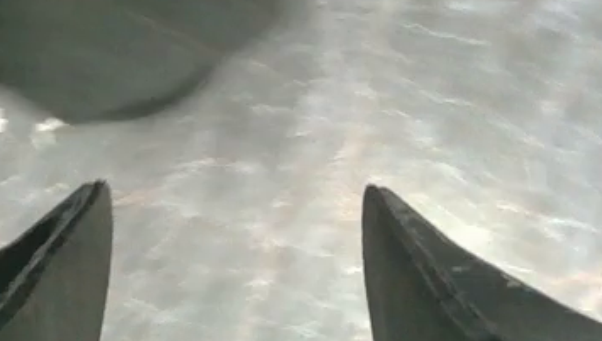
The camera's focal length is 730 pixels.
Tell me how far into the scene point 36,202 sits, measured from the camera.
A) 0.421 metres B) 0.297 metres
B
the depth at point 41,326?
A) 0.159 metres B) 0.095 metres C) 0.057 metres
B
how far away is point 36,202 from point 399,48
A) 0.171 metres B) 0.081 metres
A
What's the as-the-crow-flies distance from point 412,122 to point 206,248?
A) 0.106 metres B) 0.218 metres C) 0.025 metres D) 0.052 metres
A
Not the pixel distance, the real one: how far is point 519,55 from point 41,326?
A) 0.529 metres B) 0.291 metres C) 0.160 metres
B
